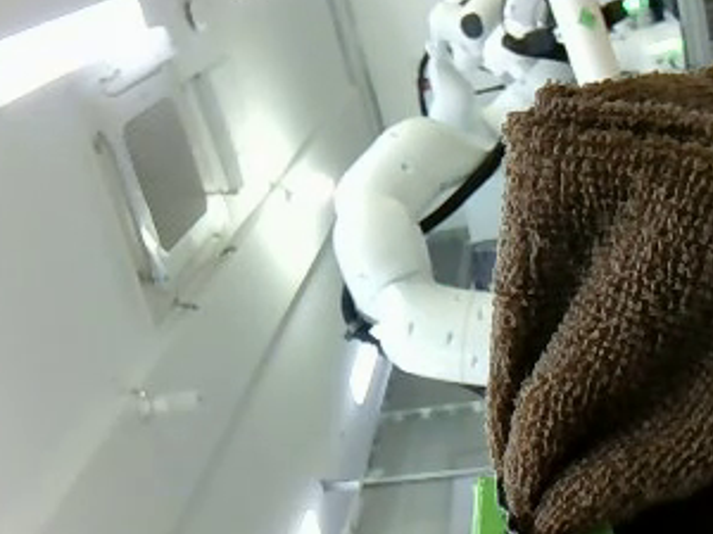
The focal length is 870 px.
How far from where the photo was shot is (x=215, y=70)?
386.2 cm

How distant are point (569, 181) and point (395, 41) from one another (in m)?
6.090

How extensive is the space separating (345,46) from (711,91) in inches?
238.66

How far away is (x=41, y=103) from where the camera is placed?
260.9 cm

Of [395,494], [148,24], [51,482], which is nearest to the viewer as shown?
[51,482]

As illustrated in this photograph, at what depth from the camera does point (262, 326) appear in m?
3.880

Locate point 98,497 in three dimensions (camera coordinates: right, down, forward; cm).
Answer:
(-79.2, 70.5, 251.9)

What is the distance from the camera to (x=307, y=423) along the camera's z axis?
13.526 ft

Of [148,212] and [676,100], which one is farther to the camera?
[148,212]

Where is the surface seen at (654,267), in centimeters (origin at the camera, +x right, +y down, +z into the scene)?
(4.1, 0.0, 11.5)

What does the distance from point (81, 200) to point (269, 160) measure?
1.674 metres

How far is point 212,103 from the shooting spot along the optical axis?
3.748m

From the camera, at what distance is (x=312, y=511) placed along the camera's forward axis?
12.915 feet

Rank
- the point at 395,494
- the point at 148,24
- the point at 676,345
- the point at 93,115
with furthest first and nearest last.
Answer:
the point at 395,494, the point at 148,24, the point at 93,115, the point at 676,345

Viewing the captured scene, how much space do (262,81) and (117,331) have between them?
6.635 feet

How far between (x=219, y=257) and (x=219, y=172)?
0.381 m

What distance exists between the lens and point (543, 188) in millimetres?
123

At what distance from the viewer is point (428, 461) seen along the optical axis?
15.411 feet

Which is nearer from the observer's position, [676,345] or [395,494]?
[676,345]

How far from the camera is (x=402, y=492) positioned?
449.9cm

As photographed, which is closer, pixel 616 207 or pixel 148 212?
pixel 616 207

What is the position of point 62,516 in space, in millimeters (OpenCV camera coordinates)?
(-847, 716, 2332)

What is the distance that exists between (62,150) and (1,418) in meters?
0.928
